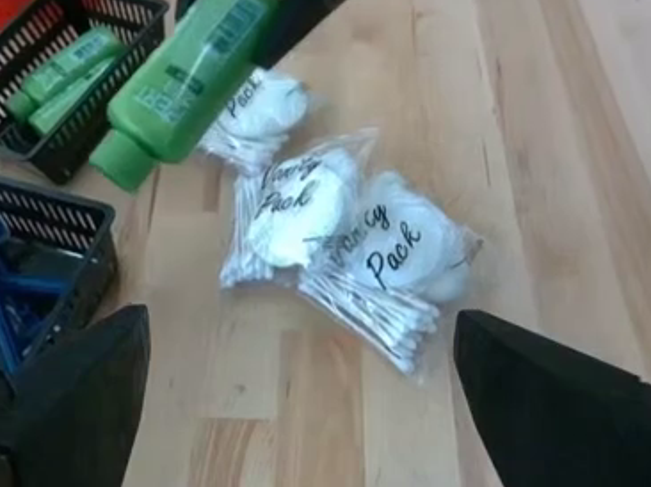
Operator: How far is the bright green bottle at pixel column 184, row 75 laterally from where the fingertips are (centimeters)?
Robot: 4 centimeters to the left.
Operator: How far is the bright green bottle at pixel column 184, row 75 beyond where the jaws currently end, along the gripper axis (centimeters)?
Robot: 13 centimeters.
